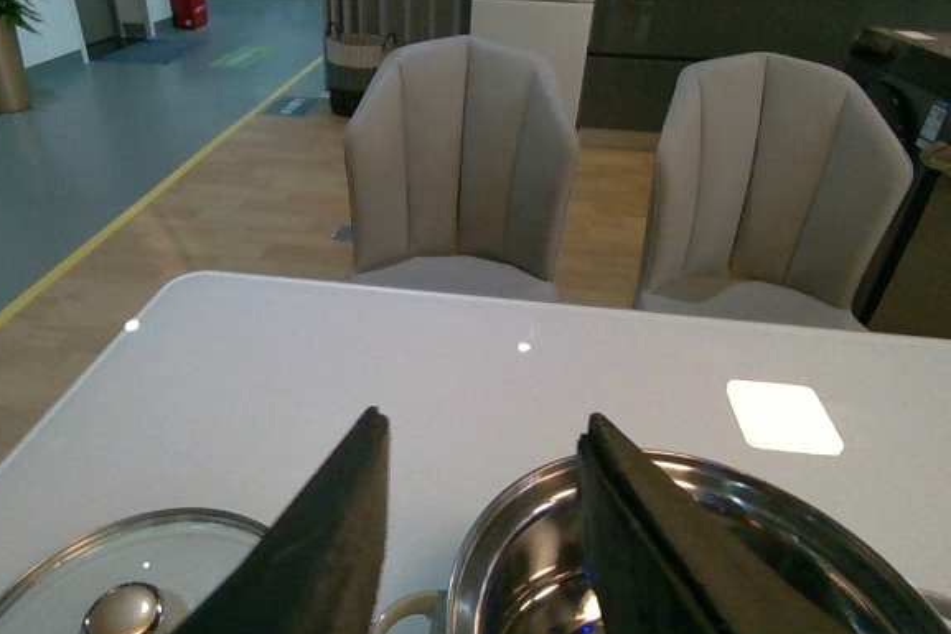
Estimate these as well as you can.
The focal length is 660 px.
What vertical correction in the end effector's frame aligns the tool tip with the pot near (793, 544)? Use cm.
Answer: 22.5 down
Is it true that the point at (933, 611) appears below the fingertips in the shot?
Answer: yes
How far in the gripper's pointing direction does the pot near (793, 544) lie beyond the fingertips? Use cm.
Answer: 16.0
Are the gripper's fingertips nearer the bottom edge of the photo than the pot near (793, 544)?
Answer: no
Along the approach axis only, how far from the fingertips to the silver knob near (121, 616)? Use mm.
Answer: 154
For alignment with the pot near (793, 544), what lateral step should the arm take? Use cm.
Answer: 19.3 to the right
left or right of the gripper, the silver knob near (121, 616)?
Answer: left
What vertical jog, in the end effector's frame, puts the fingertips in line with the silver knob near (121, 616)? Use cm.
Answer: 27.8 down
